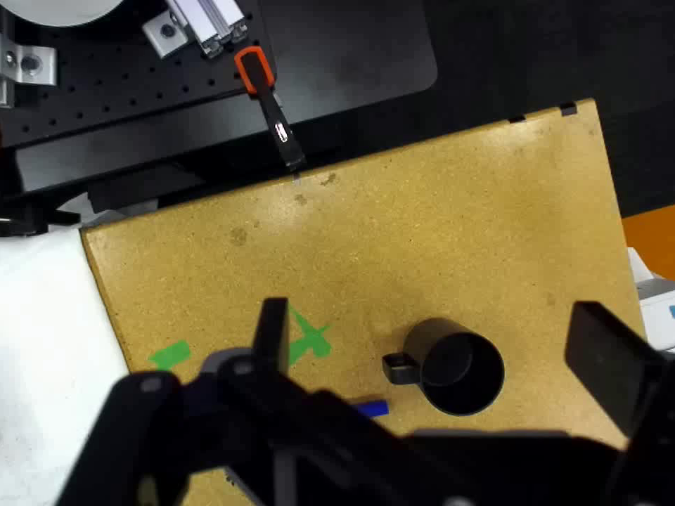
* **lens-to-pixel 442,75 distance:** 1299 mm
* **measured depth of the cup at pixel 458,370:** 562 mm
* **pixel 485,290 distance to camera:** 596 mm
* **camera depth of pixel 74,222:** 593 mm
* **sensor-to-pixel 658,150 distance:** 1346 mm
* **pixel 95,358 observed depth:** 566 mm
